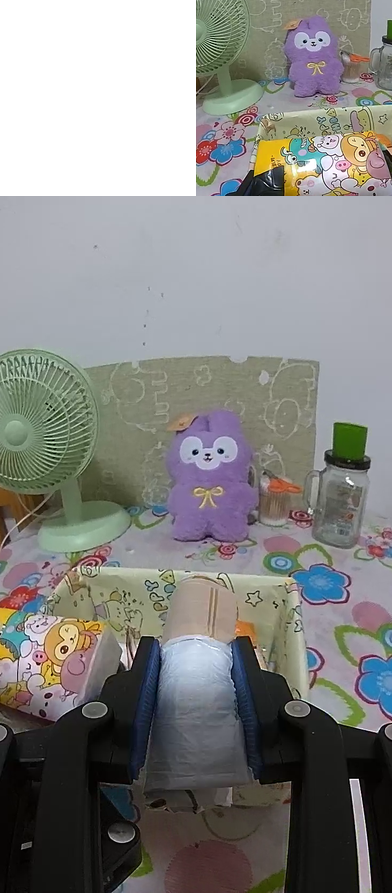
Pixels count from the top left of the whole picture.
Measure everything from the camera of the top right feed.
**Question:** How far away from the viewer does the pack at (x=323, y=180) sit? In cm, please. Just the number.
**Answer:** 9.8

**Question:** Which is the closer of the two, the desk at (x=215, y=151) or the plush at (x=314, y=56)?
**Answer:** desk

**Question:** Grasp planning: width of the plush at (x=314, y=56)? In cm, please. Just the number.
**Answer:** 13.2

